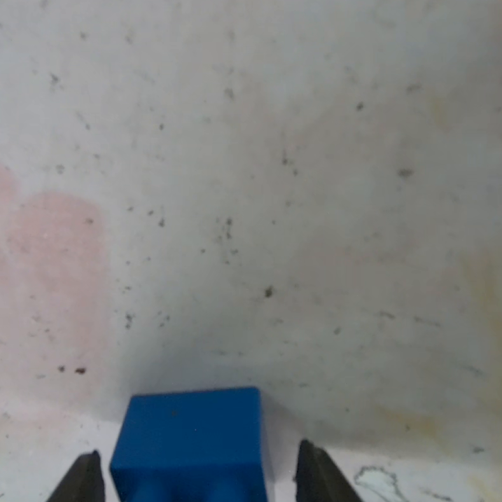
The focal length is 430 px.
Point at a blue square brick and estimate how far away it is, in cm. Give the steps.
Location: (193, 480)
Edge pixels: (120, 499), (265, 483)
Apparent size = sqrt((265 - 120)^2 + (499 - 483)^2) = 146 px
True size ≈ 2.9 cm
Depth = focal length * true size / apparent size = 430 * 2.9 / 146 = 8.5 cm
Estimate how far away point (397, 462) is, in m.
0.10
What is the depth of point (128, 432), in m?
0.09
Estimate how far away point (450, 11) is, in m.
0.07
